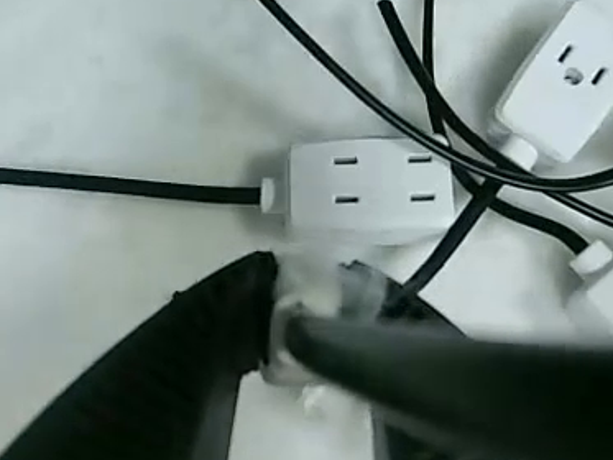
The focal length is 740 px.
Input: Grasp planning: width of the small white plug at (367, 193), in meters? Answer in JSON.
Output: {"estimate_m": 0.031}
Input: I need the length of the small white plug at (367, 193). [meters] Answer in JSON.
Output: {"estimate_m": 0.047}
